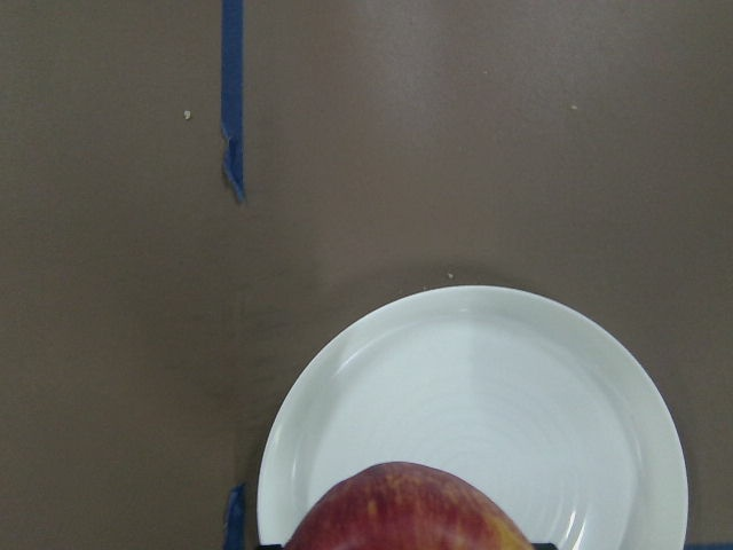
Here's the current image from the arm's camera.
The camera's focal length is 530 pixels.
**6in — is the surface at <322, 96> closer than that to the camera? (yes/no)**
No.

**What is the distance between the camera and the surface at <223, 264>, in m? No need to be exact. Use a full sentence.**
From the lens, the surface at <223, 264> is about 0.24m away.

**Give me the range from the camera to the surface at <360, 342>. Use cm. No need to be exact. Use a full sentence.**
The surface at <360, 342> appears at a camera distance of 23cm.

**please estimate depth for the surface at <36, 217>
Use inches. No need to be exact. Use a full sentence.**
The distance from the camera to the surface at <36, 217> is 9in.

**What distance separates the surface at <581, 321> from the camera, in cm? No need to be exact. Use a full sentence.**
The camera is separated from the surface at <581, 321> by 23cm.

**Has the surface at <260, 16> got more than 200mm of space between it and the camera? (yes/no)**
Yes.

